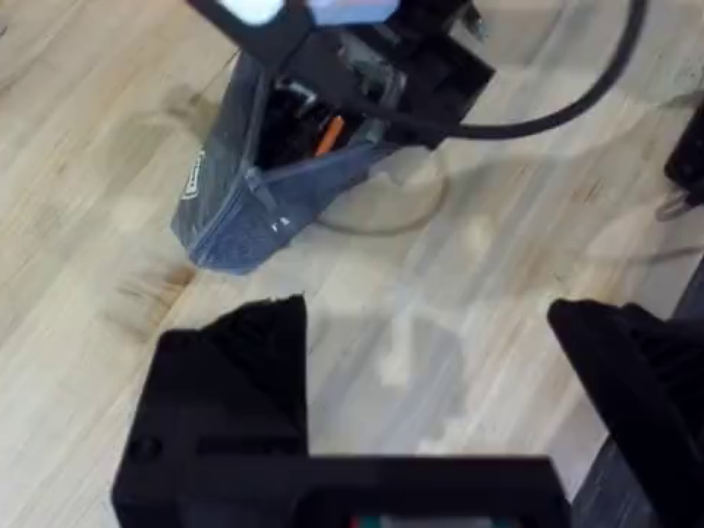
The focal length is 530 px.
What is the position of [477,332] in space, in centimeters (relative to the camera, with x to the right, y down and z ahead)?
(10.5, 5.8, 46.2)

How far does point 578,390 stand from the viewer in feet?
1.53

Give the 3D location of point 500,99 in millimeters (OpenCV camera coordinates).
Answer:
(135, -151, 505)

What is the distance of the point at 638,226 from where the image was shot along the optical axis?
502mm

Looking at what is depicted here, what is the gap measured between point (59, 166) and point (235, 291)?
18.3 cm

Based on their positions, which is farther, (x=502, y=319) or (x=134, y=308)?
(x=502, y=319)

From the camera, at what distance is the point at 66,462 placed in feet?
1.29

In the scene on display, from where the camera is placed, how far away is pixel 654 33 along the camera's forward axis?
54.1 cm

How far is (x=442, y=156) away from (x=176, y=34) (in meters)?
0.26

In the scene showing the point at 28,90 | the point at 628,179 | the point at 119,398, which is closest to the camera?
the point at 119,398

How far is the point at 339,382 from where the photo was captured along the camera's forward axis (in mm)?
437

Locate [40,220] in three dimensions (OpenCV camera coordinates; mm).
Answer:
(-258, -36, 423)

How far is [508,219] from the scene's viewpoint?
48.5 centimetres

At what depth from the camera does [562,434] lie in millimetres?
457

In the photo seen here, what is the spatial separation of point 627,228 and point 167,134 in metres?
0.41

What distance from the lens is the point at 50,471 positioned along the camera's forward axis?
391 millimetres

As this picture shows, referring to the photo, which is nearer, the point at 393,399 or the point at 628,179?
the point at 393,399

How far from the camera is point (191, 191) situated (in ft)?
1.34

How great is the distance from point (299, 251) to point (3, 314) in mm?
244

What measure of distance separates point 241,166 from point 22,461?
28.5cm

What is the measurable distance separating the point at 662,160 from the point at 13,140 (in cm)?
57.6

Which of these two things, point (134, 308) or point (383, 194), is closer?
point (134, 308)

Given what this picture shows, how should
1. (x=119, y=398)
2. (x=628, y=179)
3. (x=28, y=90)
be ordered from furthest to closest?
(x=628, y=179), (x=28, y=90), (x=119, y=398)
